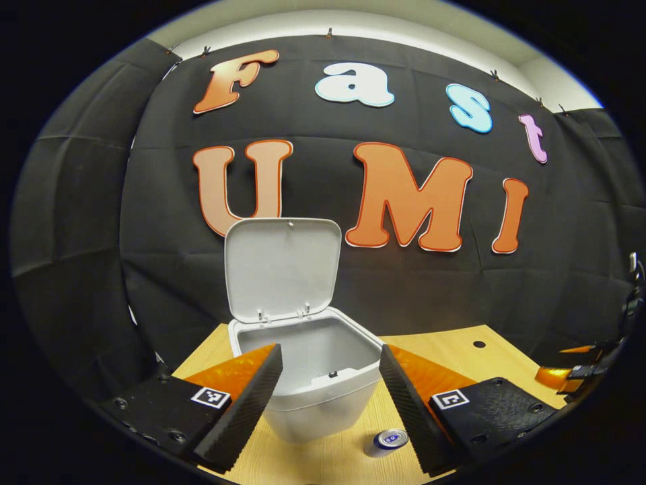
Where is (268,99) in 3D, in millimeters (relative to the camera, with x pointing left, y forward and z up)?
(165, 489, 480)

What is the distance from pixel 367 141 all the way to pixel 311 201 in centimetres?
24.1

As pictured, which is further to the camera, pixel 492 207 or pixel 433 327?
pixel 433 327

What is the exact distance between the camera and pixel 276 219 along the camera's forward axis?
323mm

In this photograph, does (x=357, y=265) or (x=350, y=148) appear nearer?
(x=350, y=148)

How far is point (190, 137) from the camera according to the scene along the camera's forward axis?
50.3 cm

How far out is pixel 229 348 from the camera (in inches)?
23.82

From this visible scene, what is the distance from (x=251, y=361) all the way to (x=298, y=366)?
397 millimetres

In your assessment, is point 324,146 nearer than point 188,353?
Yes

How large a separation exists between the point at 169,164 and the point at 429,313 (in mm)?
1047

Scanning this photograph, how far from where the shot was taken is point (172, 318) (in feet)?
2.083

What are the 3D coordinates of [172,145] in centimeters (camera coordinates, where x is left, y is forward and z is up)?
(48.8, 50.2, 36.1)

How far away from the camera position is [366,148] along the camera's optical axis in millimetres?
512

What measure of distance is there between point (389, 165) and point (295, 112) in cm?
31.3

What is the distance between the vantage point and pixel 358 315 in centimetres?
66.4

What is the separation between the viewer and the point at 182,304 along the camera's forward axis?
645 millimetres

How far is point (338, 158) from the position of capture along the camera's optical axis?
20.64 inches

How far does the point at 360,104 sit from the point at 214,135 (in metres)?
0.436

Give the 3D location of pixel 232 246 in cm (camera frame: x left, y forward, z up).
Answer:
(13.7, 30.5, -0.7)

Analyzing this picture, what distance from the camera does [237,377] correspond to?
0.089 meters

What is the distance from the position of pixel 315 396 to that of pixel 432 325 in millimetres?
652
